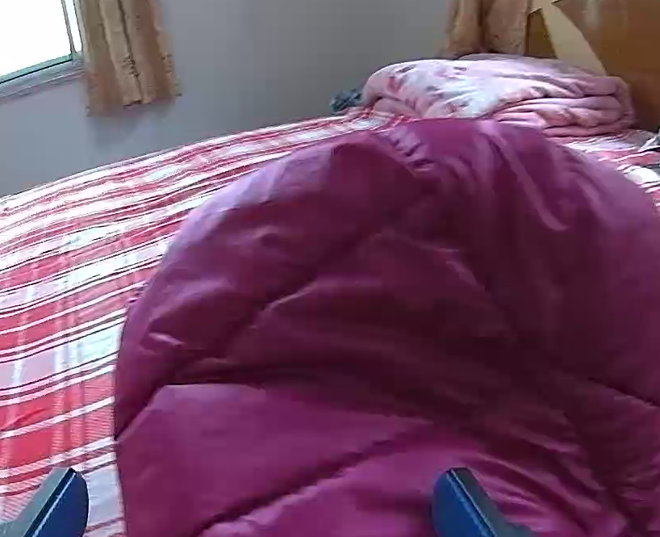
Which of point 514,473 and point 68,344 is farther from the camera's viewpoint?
point 68,344

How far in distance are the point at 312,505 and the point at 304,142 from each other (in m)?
1.005

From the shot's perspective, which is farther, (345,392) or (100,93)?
(100,93)

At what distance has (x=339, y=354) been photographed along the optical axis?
12.7 cm

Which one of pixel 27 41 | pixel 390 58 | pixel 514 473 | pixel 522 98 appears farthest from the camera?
pixel 390 58

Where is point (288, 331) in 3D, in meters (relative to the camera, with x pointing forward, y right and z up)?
(0.126, -0.011, -0.016)

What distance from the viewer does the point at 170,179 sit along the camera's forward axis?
0.916 meters

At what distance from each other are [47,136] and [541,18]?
1893 mm

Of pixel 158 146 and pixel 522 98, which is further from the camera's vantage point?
pixel 158 146

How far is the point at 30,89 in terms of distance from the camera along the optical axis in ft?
5.654

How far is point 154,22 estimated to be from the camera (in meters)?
1.753

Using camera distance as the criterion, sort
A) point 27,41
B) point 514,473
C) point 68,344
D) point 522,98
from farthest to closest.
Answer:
point 27,41 > point 522,98 > point 68,344 > point 514,473

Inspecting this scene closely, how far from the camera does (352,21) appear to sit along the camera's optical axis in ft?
7.029

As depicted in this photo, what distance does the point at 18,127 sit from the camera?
1.748 meters

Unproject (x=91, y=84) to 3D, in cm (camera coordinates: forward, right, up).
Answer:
(177.0, -93.1, 78.5)

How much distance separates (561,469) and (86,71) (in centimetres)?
211.0

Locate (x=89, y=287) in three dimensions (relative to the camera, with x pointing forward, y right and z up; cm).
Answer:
(48.4, -25.2, -1.5)

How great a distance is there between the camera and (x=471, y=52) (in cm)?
144.2

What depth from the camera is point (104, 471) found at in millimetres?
245

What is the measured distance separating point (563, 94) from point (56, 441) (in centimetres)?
111.9

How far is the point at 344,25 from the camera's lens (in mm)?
2137

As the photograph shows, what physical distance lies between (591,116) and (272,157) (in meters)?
0.710

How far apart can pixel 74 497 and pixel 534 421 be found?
4.83 inches
